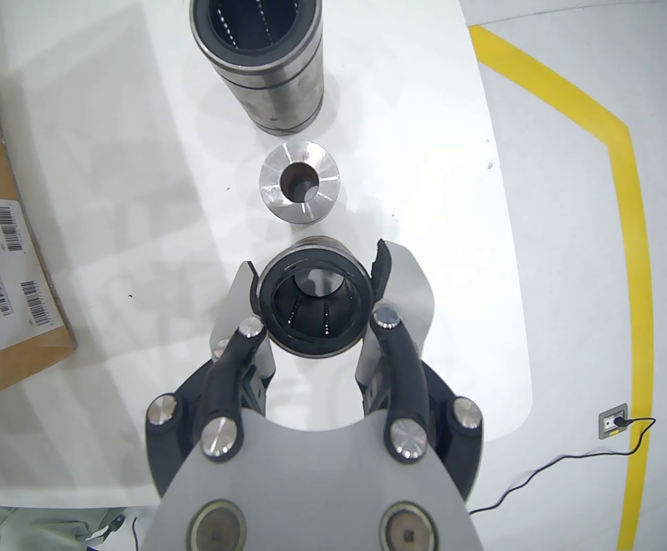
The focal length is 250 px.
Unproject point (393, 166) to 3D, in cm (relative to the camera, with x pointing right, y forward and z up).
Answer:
(4.3, 15.9, 6.5)

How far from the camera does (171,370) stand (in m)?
0.188

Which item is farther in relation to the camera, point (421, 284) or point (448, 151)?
point (448, 151)

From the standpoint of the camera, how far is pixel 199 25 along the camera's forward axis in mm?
88

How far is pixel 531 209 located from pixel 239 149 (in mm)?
880

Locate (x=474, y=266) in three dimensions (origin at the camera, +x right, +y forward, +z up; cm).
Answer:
(10.3, 16.8, 0.0)

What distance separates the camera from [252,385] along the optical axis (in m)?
0.080

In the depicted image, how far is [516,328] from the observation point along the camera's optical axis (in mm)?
176

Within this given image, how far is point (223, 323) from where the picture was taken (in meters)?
0.096

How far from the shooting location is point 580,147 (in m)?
0.678

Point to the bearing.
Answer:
(316, 312)

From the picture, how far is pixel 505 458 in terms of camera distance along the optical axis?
0.821m

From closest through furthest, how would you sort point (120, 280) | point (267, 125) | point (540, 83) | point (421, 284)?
1. point (421, 284)
2. point (267, 125)
3. point (120, 280)
4. point (540, 83)

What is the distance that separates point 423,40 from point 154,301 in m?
0.255

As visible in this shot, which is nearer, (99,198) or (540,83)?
(99,198)

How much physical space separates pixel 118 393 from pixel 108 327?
57 mm

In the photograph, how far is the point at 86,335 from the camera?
0.606 ft

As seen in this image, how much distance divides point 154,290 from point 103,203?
71 mm
